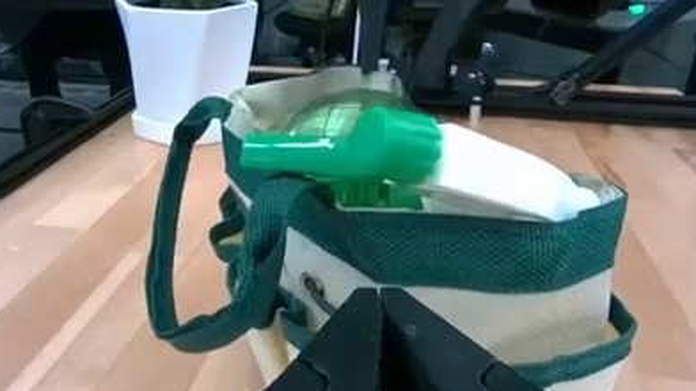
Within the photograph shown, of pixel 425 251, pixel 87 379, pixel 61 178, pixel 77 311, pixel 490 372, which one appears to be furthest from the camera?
pixel 61 178

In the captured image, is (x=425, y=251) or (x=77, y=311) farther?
(x=77, y=311)

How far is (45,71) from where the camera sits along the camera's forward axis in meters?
2.397

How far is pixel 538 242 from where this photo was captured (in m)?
0.127

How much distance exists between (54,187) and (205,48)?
191 mm

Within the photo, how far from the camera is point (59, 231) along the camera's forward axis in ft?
1.415

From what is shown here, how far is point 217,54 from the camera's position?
571mm

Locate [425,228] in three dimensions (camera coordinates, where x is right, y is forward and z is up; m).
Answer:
(0.017, 0.126, -0.007)

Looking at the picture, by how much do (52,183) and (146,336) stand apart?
243 millimetres

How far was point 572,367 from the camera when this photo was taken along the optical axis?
0.448ft

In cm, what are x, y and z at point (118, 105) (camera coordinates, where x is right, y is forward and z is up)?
(-27.2, 66.8, 10.5)

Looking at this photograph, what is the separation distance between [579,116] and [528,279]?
0.651m

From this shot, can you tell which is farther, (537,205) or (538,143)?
(538,143)

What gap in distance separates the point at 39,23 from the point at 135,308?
2355 mm

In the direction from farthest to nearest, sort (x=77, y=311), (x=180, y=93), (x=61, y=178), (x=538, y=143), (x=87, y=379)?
(x=538, y=143) > (x=180, y=93) > (x=61, y=178) > (x=77, y=311) > (x=87, y=379)

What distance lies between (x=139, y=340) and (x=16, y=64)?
3379 millimetres

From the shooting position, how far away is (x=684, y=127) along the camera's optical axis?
2.356 ft

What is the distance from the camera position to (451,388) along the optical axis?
0.068m

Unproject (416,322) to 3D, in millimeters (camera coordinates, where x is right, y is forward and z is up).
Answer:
(10, 89, -20)

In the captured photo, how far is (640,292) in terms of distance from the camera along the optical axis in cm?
40.0

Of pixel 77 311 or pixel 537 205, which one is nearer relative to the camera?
pixel 537 205

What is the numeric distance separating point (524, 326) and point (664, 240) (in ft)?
1.285

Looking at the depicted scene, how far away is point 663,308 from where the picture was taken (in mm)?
387
